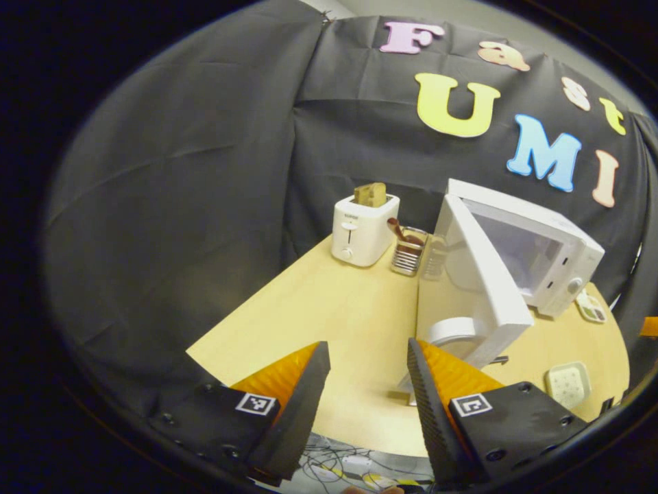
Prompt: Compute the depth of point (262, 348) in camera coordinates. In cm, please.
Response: 34.3 cm

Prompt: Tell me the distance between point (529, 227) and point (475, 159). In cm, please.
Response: 52.0 cm

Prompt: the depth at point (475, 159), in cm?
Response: 66.8 cm

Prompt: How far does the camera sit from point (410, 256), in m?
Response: 0.539 m

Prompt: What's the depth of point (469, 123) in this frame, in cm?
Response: 59.6 cm

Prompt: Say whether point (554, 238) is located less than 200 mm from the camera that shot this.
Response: No

